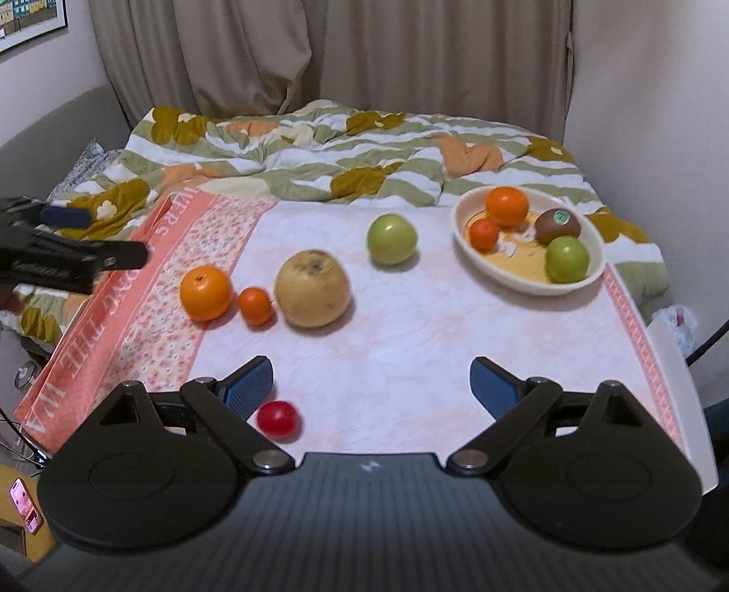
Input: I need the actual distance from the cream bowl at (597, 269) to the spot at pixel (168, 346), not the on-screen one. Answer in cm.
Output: about 47.3 cm
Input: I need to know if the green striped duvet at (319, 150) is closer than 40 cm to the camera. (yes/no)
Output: no
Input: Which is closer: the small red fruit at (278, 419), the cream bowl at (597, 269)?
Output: the small red fruit
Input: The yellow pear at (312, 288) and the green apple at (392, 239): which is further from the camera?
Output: the green apple
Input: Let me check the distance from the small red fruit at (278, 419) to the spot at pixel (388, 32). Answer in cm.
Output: about 145.5 cm
